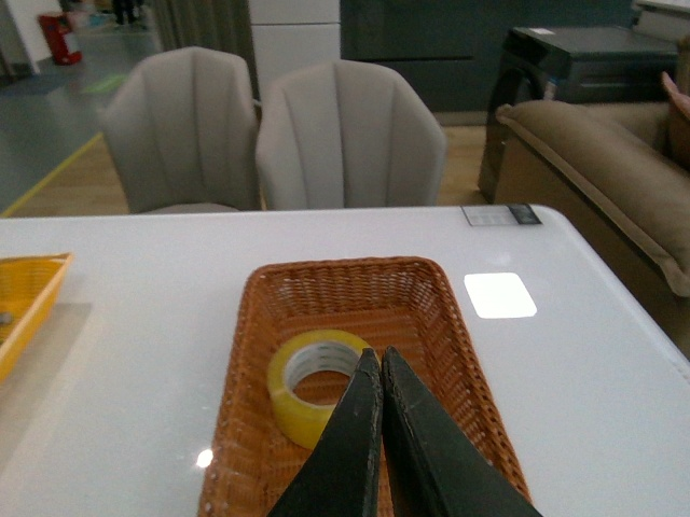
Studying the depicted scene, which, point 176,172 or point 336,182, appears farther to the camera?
point 176,172

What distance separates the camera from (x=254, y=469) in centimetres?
38.0

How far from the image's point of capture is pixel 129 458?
0.42 metres

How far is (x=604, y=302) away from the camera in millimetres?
615

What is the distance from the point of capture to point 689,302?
2.792 feet

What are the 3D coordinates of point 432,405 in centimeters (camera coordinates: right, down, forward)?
(1.6, 2.6, 7.8)

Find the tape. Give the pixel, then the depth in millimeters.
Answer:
(307, 381), 468 millimeters

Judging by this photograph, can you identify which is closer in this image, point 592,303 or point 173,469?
point 173,469

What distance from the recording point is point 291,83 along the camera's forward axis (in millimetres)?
1030

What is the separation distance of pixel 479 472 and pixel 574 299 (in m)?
0.63

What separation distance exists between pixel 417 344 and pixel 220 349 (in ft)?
0.79

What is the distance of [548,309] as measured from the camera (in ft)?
1.95

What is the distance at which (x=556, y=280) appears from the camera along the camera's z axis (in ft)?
2.14

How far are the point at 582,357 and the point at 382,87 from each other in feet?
2.54

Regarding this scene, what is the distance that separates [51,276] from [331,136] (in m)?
0.71

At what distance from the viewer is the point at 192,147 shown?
1355 mm

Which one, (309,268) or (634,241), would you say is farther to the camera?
(634,241)

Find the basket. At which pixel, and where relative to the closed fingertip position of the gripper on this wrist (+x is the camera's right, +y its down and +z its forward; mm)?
(242, 377), offset (-108, 88, 315)

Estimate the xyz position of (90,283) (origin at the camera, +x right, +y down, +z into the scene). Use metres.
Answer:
(-0.378, 0.030, 0.632)
